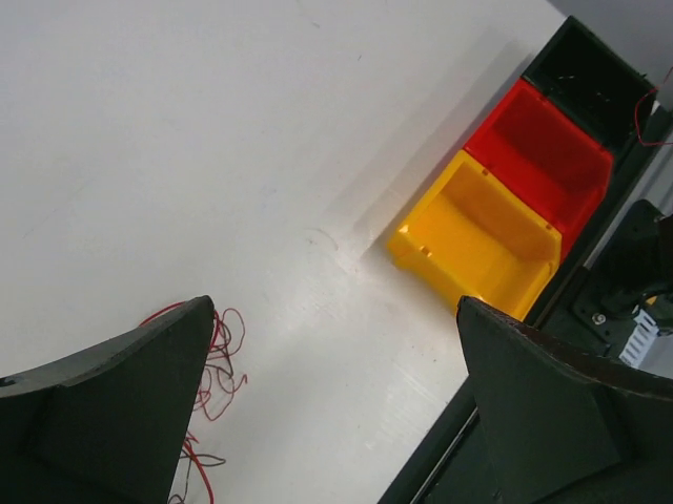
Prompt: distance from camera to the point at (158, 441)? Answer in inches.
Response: about 4.1 in

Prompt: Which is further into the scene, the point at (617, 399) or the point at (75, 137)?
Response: the point at (75, 137)

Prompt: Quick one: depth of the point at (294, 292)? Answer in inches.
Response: about 17.5 in

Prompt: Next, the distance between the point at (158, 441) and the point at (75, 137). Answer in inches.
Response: about 17.4 in

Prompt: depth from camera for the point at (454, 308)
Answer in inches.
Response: about 18.2 in

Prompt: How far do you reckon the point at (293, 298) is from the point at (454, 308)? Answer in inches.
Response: about 7.1 in

